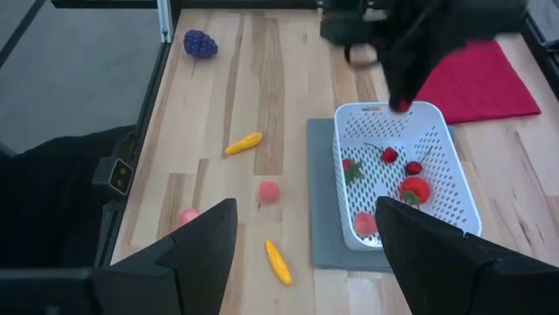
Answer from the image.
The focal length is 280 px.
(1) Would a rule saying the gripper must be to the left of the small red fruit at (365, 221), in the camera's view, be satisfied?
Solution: yes
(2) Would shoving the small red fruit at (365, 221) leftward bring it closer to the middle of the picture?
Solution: yes
